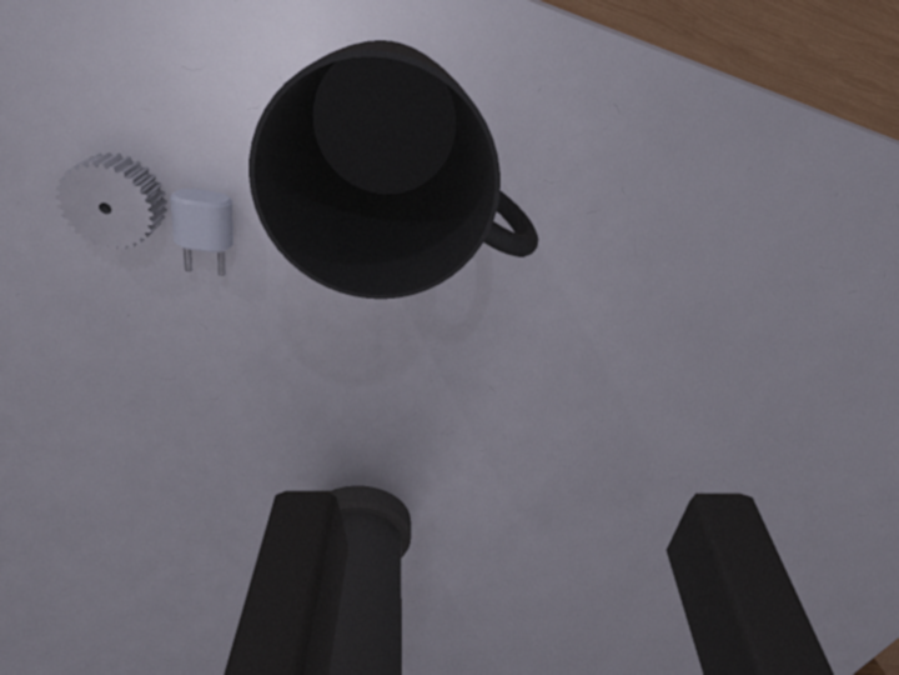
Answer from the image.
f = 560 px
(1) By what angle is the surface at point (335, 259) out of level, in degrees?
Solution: about 88°
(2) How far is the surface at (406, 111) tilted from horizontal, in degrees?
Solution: about 0°
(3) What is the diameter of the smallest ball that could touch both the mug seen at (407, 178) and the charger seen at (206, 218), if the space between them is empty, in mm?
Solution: about 56 mm
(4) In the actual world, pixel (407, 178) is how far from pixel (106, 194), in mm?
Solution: about 160 mm
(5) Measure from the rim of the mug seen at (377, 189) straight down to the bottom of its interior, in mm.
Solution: about 115 mm
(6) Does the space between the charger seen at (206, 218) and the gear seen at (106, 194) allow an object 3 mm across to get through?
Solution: yes
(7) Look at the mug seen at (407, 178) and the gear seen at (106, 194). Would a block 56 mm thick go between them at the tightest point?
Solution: yes
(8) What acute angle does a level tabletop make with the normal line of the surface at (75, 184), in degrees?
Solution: about 90°
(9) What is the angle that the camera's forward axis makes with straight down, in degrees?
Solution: about 32°
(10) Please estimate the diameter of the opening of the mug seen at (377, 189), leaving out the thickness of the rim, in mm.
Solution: about 87 mm
